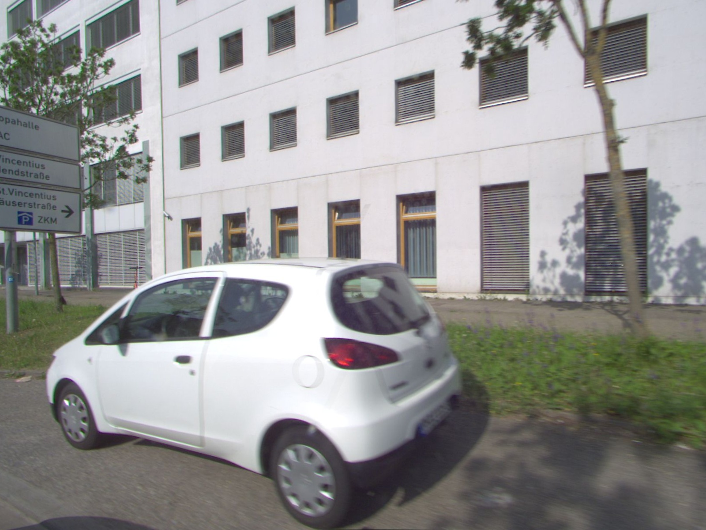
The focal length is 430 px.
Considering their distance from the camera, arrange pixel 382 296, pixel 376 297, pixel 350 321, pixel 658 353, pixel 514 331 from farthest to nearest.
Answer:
pixel 514 331
pixel 658 353
pixel 382 296
pixel 376 297
pixel 350 321

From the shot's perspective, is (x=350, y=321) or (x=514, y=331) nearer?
(x=350, y=321)

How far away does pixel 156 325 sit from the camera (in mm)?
3525

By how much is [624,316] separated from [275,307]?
8.18 meters

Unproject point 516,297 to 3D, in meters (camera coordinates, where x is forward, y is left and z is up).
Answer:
(11.57, -4.45, -0.86)

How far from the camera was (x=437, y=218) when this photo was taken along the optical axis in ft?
42.5

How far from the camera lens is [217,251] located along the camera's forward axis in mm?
18415

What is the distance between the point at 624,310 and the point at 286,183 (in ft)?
38.1

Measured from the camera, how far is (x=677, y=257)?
9558 millimetres

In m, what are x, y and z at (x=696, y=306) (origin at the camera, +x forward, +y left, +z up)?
(9.12, -7.57, -0.88)

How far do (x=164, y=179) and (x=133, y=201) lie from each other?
268 centimetres

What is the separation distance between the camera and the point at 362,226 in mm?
14342

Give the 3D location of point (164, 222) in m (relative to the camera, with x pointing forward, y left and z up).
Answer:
(20.39, 8.61, 1.85)

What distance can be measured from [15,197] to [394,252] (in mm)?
9492

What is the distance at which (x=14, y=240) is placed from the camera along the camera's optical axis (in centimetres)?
2968

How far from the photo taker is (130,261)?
22433mm

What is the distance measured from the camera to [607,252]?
1079 centimetres

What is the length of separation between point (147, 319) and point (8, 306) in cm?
1380

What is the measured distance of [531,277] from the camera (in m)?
11.4

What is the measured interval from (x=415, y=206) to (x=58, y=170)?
376 inches

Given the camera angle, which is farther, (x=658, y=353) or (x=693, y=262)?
(x=693, y=262)

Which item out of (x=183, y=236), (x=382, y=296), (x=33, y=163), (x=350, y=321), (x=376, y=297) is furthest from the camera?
(x=183, y=236)

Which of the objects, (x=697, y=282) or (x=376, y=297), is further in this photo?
(x=697, y=282)
